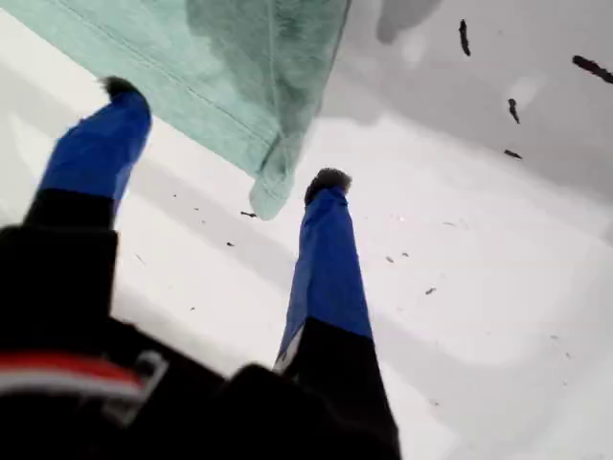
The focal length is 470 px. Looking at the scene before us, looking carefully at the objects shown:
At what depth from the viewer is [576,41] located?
0.485ft

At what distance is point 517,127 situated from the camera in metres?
0.172

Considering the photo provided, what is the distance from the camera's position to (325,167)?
22.0 cm

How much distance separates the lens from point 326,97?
0.200m

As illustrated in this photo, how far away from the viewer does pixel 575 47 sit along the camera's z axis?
0.490ft

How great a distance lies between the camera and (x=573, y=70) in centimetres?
15.4
